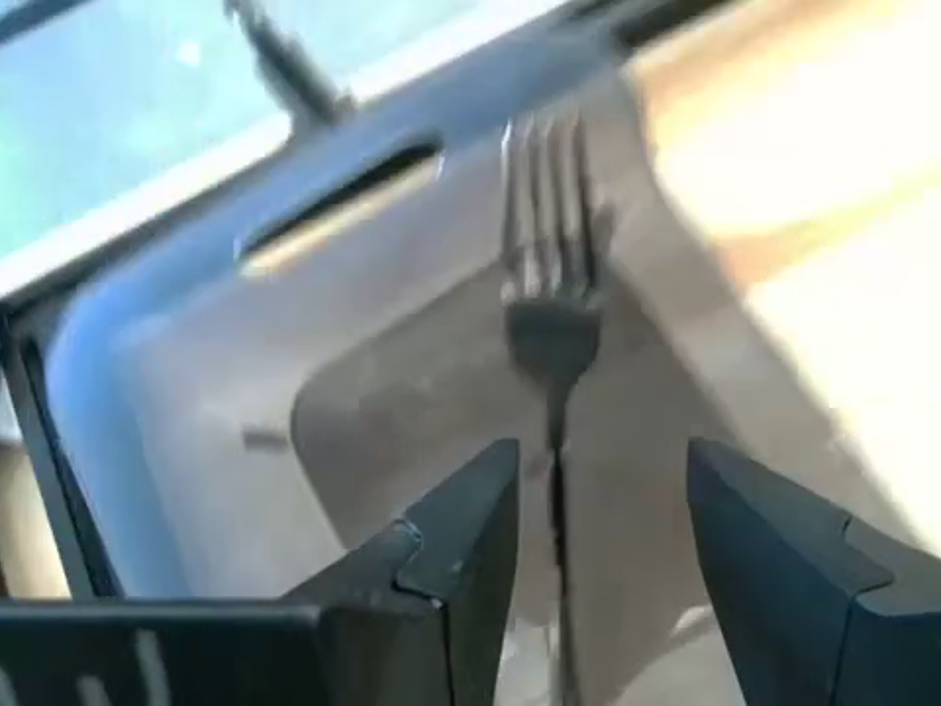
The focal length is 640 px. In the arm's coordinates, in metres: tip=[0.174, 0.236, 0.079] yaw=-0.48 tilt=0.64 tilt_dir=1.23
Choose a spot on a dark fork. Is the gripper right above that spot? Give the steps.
Dark fork: pixel (553, 224)
Spot straight below the gripper: (614, 502)
Error right in the picture ≈ -0.019 m
Error up in the picture ≈ 0.093 m
Picture right, in the arm's axes = (cos(yaw), sin(yaw)) = (cos(-0.48), sin(-0.48)) = (0.887, -0.462)
Picture up, in the arm's axes = (-sin(yaw), cos(yaw)) = (0.462, 0.887)
Move = error right · picture right + error up · picture up = -0.019 · (0.887, -0.462) + 0.093 · (0.462, 0.887) = (0.026, 0.091) m
New position = tip + move = (0.174, 0.236) + (0.026, 0.091) = (0.200, 0.327) m
Length of the move = √(0.026² + 0.091²) = 0.095 m
Lined up (within 0.02 m)? 0.095 ≥ 0.02, so no
